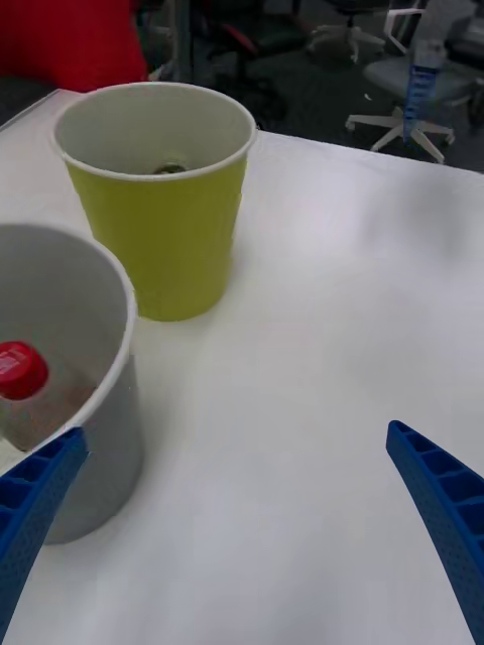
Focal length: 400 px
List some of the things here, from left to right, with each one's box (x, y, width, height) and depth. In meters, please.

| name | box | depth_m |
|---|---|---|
| red cloth | [0, 0, 147, 92] | 0.875 |
| yellow-green bucket | [53, 83, 203, 237] | 0.527 |
| office chair | [191, 0, 119, 119] | 2.254 |
| office chair | [308, 0, 81, 63] | 3.506 |
| office chair | [346, 8, 128, 156] | 2.082 |

